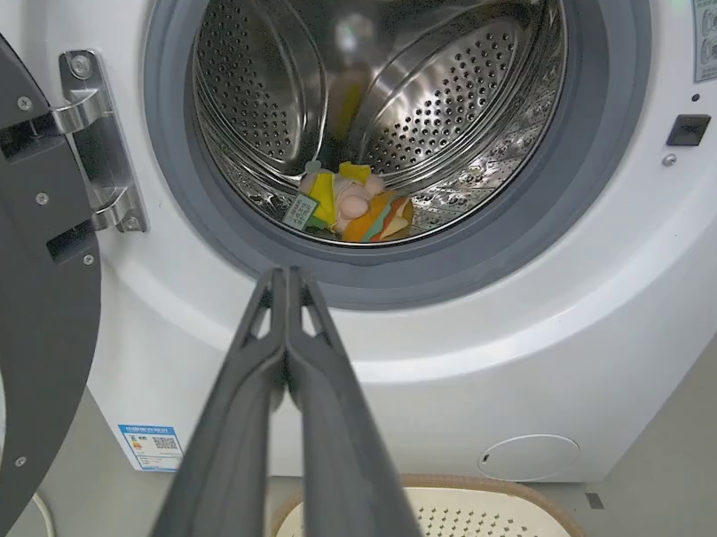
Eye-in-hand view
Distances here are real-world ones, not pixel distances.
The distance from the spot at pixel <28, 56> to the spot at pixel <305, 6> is 41.1 cm.
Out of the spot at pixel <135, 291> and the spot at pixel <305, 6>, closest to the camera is the spot at pixel <135, 291>.
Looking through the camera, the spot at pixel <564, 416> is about 49.0 cm away.
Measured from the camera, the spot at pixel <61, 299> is 27.4 cm away.
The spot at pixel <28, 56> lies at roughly 24.1 cm from the camera.
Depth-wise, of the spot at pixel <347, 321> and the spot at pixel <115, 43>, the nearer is the spot at pixel <115, 43>.
